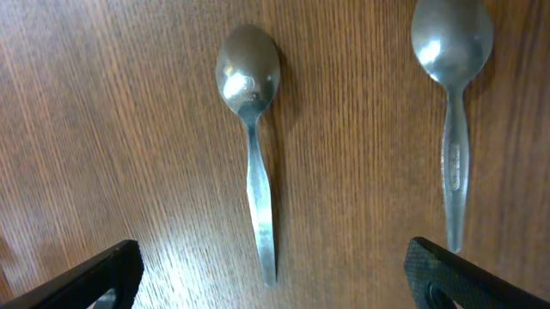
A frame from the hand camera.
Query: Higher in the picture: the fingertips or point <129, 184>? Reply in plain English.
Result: In the picture, point <129, 184> appears higher than the fingertips.
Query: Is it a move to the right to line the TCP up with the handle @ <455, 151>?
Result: Yep
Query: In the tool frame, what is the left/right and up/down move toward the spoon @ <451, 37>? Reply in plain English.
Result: To line the gripper up with the spoon @ <451, 37>, it should move 6.9 centimeters to the right and 6.6 centimeters up.
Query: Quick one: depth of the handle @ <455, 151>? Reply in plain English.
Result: In this image, the depth of the handle @ <455, 151> is roughly 12.9 centimeters.
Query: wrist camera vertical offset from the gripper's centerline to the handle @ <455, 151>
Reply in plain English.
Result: In the gripper frame, the vertical correction needed to align with the handle @ <455, 151> is 1.7 centimeters up.
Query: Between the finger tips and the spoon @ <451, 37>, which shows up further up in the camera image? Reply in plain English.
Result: In the camera image, the spoon @ <451, 37> appears further up.
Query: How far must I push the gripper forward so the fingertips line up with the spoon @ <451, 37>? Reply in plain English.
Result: The along-axis distance from the fingertips to the spoon @ <451, 37> works out to 4.6 centimeters.
